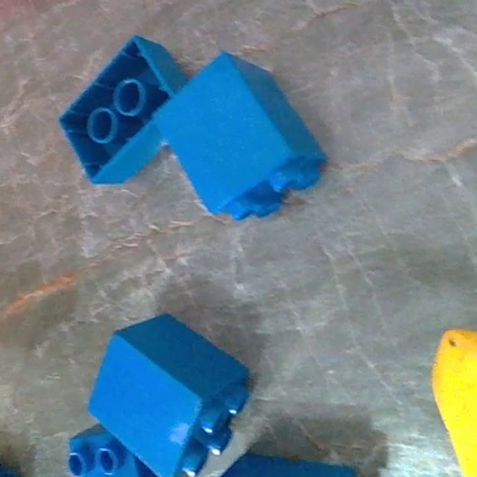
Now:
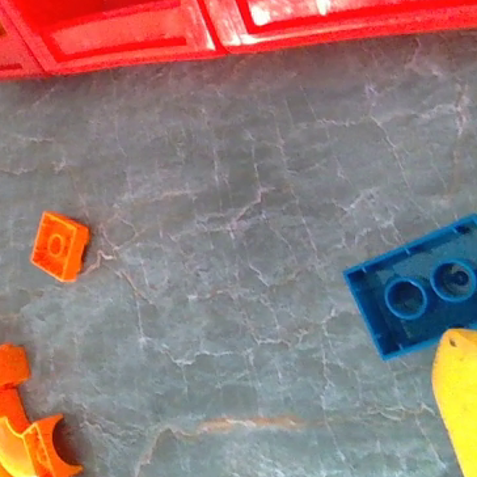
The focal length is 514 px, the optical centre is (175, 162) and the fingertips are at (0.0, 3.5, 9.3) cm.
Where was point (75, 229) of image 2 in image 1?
out of view
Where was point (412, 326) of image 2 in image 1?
[111, 147]
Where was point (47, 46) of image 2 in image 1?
out of view
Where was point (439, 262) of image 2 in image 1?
[121, 86]
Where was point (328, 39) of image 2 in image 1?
out of view
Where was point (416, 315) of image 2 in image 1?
[110, 136]
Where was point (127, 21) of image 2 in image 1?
out of view
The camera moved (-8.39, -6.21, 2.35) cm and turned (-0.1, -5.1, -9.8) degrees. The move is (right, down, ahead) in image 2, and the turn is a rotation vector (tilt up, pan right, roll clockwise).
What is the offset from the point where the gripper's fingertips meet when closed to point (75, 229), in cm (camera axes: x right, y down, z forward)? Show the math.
Match in image 1: out of view, so can't triangulate
Estimated depth ~ 28.5 cm
Right of the camera = (x - centre x) * depth / focal length = (75 - 175) * 28.5 / 514 = -5.5 cm
Down from the camera = (y - centre y) * depth / focal length = (229 - 162) * 28.5 / 514 = 3.7 cm
From the fingertips = (right, down, depth) - fingertips = (-5.5, 3.7, 28.5) - (0.0, 3.5, 9.3) = (-5.5, 0.2, 19.2) cm
Between the fingers? no
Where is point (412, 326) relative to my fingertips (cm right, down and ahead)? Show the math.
Match in image 1: (111, 147)
Lens distortion: small
Corrected for the turn = (111, 147) rotated by (0.1, 5.1, 9.8) degrees = (160, 139)
Parallax in x = 160 - 412 = -252 px
Pixels from centre = 160 - 175 = -15 px
Depth = (focal length * move right - pixels from centre * move ahead) / parallax = (514 * (-8.39) - (-15) * 2.35) / (-252) = (-4312.46 - (-35.25)) / (-252) = -4277.21 / (-252) = 17.0 cm
Right of the camera ~ 7.9 cm
Down from the camera ~ 5.5 cm
From the fingertips = (right, down, depth) - fingertips = (7.9, 5.5, 17.0) - (0.0, 3.5, 9.3) = (7.9, 2.0, 7.7) cm
Between the fingers? no
